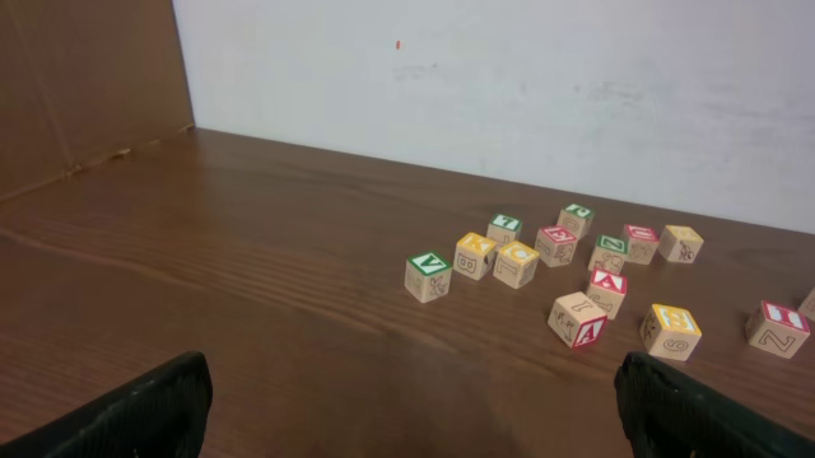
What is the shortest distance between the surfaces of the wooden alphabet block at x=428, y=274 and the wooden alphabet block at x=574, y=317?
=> 8.7 cm
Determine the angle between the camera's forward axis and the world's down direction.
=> 59°
